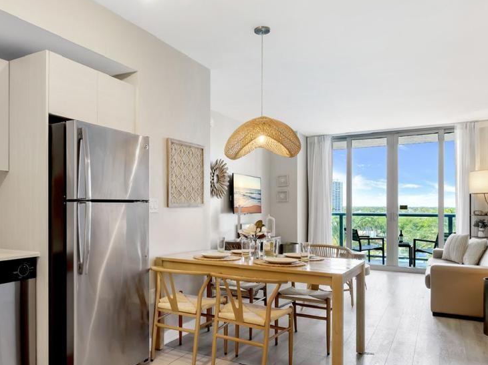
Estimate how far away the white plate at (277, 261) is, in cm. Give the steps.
Opposite edges: (261, 259), (298, 260)
Actual size ≈ 27.6 cm
Apparent size = √((298 − 261)² + (260 − 259)²) = 37 px
Focal length ≈ 410 px
Distance from the camera = focal length × actual size ÷ apparent size = 410 × 27.6 ÷ 37 = 305.8 cm
